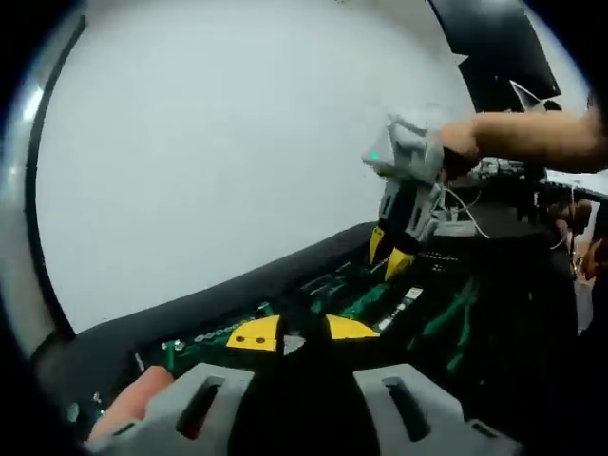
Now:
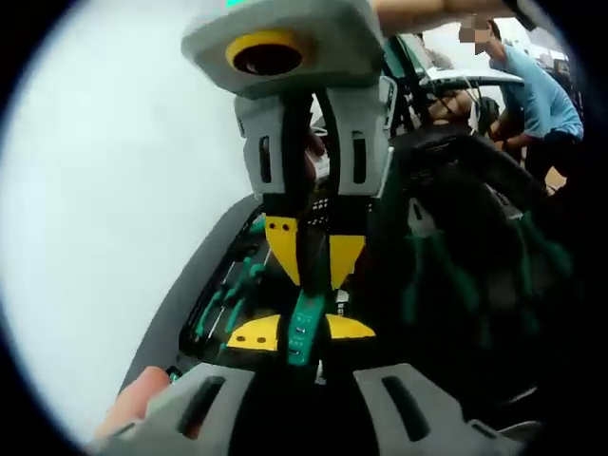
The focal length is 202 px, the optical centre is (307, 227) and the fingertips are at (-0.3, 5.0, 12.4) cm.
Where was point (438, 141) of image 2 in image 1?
[518, 234]
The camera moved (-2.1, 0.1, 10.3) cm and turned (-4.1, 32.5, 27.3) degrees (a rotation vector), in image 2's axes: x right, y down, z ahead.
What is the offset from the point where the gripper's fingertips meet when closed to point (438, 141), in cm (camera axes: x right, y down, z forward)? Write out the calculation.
Same point in image 1: (518, 234)
Lens distortion: too large to triangulate
Depth by eye ≈ 21.4 cm
Right of the camera ≈ 17.8 cm
Down from the camera ≈ -11.8 cm
From the fingertips = (right, down, depth) − fingertips = (17.8, -11.8, 21.4) − (-0.3, 5.0, 12.4) = (18.1, -16.8, 9.0) cm
Between the fingers? no
